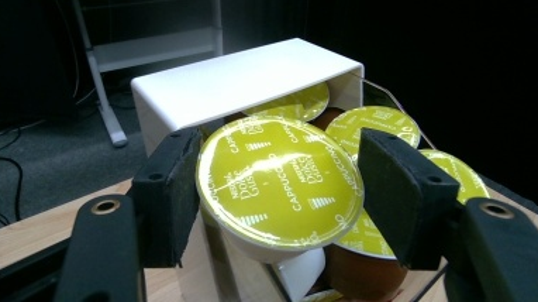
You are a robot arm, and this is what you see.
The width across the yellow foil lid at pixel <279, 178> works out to 4.7cm.
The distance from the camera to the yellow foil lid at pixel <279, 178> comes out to 8.8cm.
